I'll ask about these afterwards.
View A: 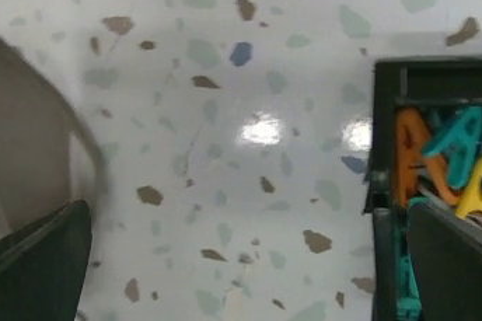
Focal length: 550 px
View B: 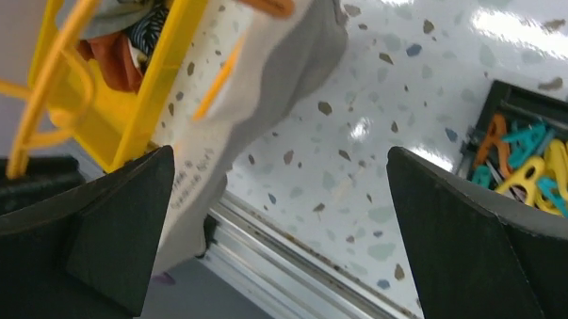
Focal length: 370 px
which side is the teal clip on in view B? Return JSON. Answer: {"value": "right"}
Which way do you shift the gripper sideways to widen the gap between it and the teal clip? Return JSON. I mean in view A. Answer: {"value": "left"}
